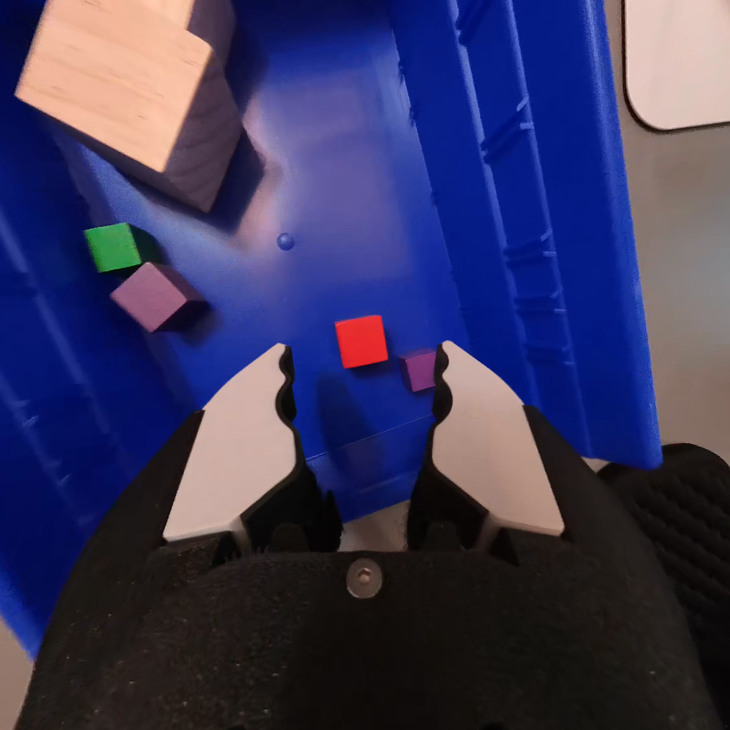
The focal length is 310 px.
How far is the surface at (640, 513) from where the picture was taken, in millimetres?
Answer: 221 millimetres
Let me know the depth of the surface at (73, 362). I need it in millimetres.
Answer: 127 millimetres
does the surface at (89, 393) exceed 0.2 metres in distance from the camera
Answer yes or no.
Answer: No
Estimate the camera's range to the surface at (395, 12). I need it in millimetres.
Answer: 158 millimetres
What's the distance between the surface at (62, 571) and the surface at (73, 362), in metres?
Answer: 0.08 metres
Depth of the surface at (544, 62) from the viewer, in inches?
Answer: 4 inches
